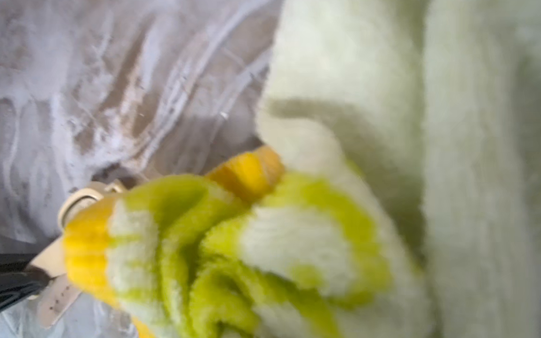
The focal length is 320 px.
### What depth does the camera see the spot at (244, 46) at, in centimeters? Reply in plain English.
Relative to the camera, the spot at (244, 46) sits at a depth of 10 centimeters.

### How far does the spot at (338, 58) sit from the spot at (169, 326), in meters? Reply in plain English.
The straight-line distance between the spot at (169, 326) and the spot at (338, 58) is 0.07 meters.

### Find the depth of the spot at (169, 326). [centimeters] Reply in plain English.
The z-distance from the camera to the spot at (169, 326) is 7 centimeters.

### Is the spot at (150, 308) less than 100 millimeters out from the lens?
Yes.

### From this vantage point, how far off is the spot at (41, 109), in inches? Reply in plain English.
In this image, the depth of the spot at (41, 109) is roughly 5 inches.

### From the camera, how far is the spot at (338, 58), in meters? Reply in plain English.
The distance from the camera to the spot at (338, 58) is 0.07 meters.

